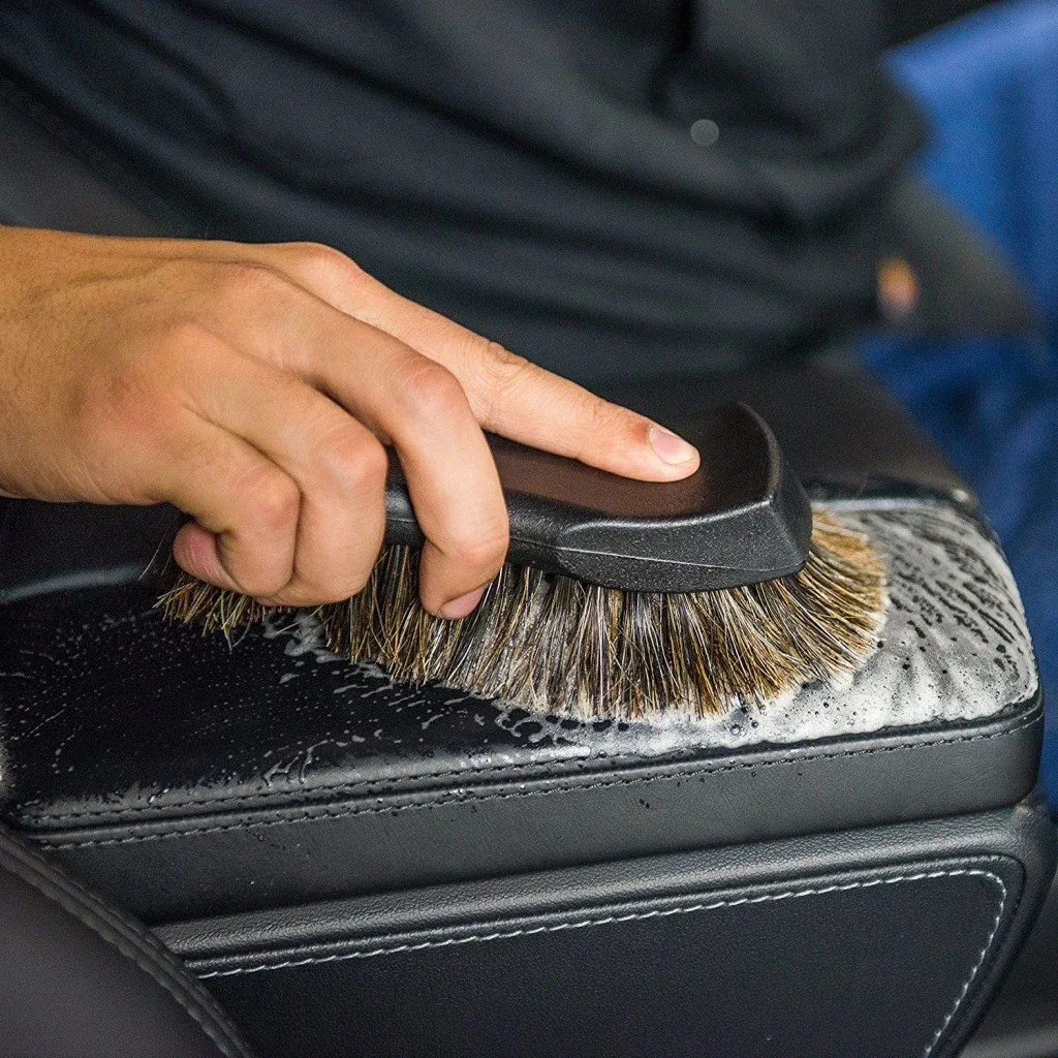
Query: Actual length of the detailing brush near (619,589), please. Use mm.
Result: approximately 165 millimeters
